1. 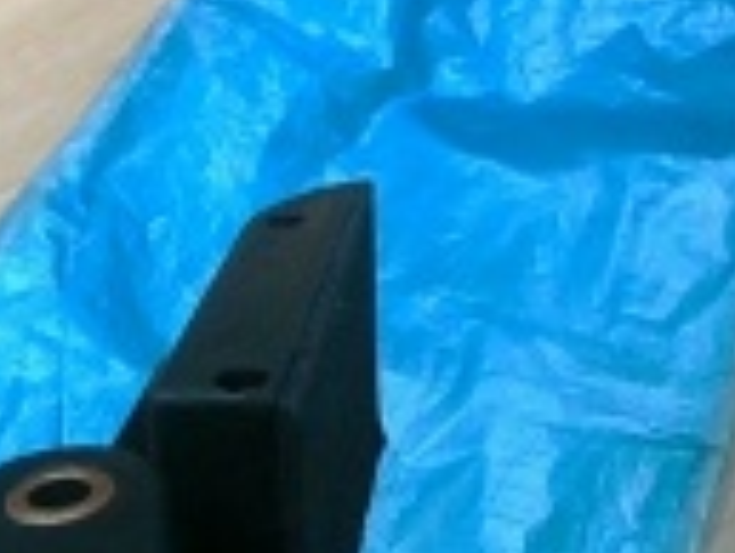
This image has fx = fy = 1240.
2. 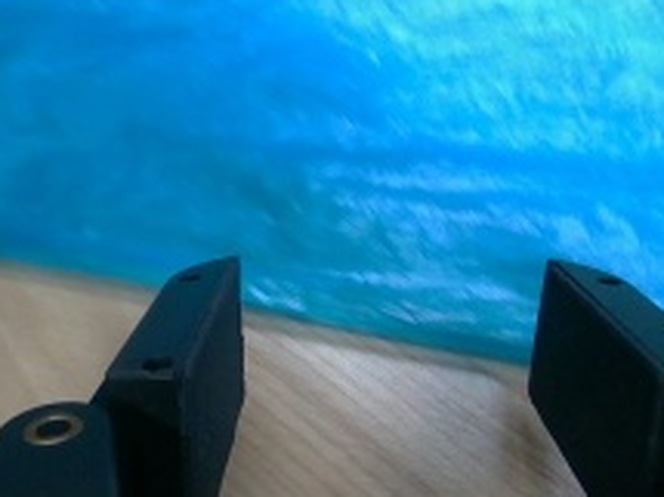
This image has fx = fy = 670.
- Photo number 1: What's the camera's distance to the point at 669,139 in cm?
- 21.3cm
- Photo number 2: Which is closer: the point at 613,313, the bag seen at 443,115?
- The point at 613,313
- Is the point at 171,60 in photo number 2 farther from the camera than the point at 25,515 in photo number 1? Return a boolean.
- True
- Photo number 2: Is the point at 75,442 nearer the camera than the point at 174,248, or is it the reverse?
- The point at 75,442
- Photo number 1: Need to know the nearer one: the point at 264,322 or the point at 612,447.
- The point at 264,322
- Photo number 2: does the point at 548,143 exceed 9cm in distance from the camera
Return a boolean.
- True
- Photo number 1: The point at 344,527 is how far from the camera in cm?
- 9.3cm
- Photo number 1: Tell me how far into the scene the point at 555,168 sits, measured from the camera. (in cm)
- 21.1cm
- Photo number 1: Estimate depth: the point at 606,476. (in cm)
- 18.1cm
